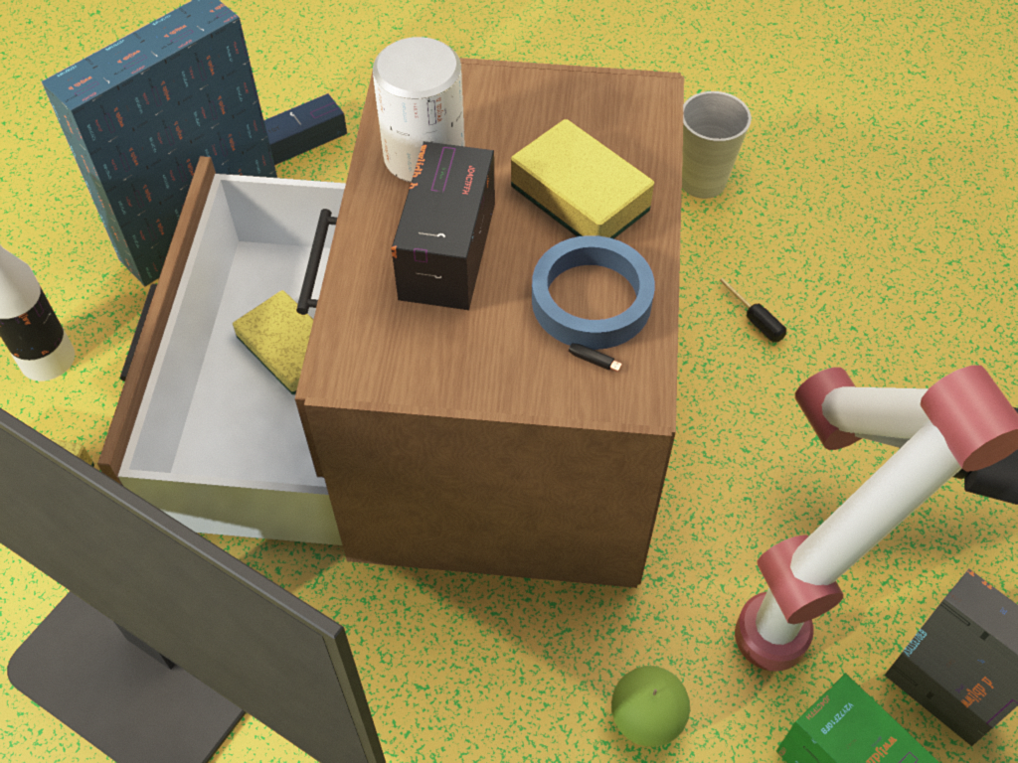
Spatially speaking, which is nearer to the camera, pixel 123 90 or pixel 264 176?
pixel 123 90

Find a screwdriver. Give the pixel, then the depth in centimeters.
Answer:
(761, 317), 130.8 centimeters

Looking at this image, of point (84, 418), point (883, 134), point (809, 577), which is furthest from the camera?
point (883, 134)

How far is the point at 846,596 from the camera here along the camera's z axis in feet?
3.764

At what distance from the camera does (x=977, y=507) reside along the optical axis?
1.201 metres

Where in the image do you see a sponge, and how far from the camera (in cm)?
(276,337), 127.3 cm

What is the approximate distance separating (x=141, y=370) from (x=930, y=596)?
796 millimetres

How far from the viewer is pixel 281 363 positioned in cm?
125.4

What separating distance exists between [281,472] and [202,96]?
0.404 m

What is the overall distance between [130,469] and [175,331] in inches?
6.39

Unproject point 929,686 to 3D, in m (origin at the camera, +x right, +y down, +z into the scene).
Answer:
(0.377, 0.274, 1.055)

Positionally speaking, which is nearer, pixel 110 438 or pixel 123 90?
pixel 110 438

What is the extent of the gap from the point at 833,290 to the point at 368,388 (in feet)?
2.145

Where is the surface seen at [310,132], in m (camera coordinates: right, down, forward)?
(-0.246, -0.309, 1.455)

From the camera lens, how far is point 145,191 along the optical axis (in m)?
1.263

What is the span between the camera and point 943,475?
0.868 m

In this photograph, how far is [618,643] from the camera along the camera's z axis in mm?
1121

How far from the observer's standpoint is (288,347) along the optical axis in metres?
1.266

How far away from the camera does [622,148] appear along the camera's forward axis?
1078 millimetres
